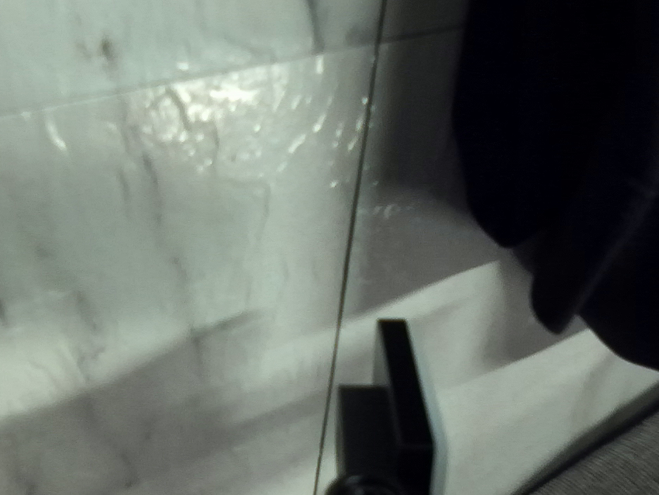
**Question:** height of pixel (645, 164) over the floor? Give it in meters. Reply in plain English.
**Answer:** Its height is 0.044 metres.

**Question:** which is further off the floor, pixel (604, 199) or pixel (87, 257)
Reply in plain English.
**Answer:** Pixel (604, 199) is higher.

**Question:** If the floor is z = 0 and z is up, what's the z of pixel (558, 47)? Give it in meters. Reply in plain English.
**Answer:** It's 0.022 metres up.

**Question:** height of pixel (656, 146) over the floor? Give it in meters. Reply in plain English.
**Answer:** Its height is 0.044 metres.

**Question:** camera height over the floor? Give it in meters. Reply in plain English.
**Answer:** It's 0.109 metres up.

